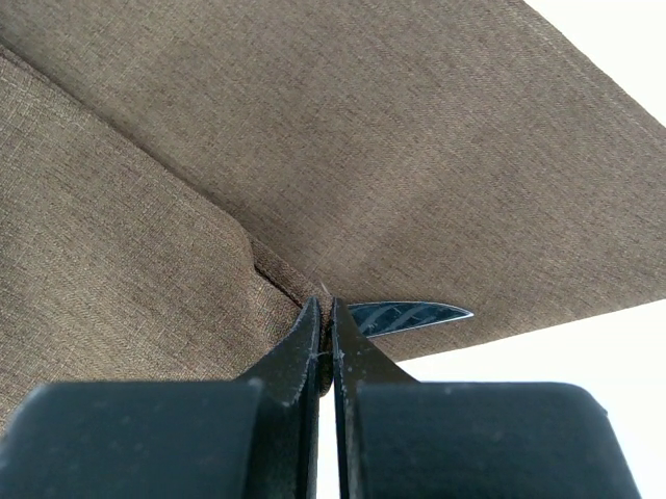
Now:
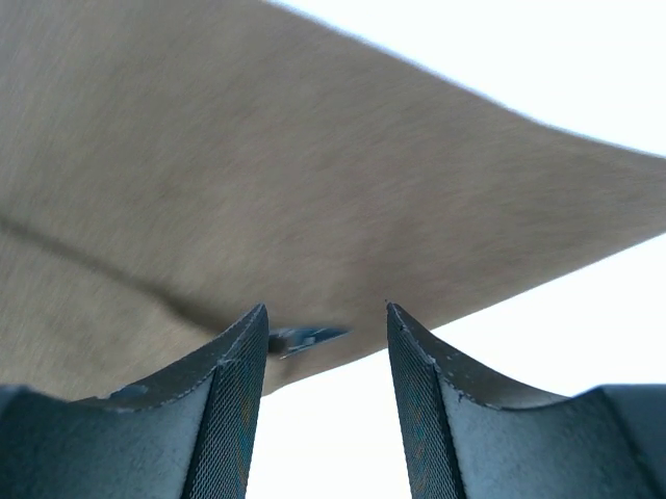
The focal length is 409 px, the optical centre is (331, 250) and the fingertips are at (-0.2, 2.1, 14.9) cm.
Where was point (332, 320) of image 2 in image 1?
[456, 300]
